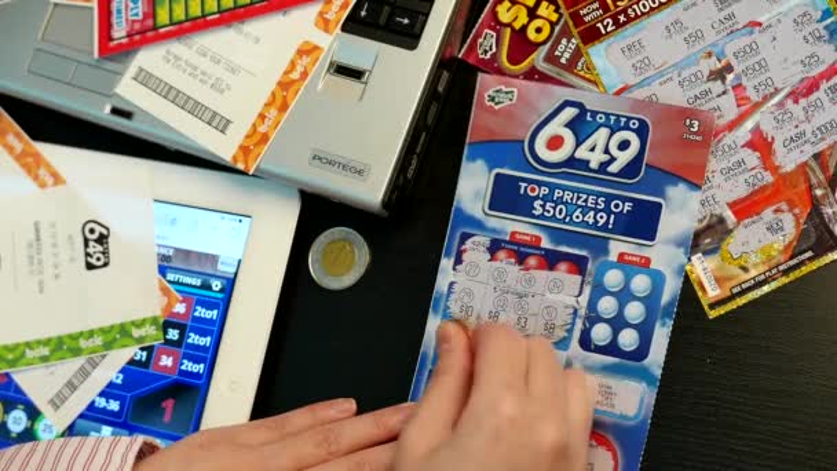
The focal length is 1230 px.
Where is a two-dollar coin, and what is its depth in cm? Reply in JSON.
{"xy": [337, 258], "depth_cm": 54.3}
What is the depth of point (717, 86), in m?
0.508
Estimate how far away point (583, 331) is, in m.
0.503
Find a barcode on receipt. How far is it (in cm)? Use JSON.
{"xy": [182, 99], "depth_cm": 52.5}
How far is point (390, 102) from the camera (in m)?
0.510
